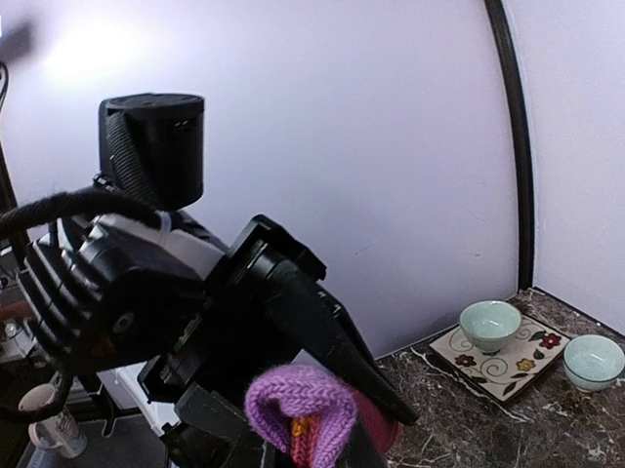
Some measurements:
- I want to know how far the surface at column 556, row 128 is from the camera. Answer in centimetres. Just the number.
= 51.5
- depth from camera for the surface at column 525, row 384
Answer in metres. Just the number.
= 0.415
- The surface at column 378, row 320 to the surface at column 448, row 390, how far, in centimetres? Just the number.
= 21.0
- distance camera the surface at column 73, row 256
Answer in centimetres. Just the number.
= 6.4
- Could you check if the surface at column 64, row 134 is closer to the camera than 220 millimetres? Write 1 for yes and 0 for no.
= 0
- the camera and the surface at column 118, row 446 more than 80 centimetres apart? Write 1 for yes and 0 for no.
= 0
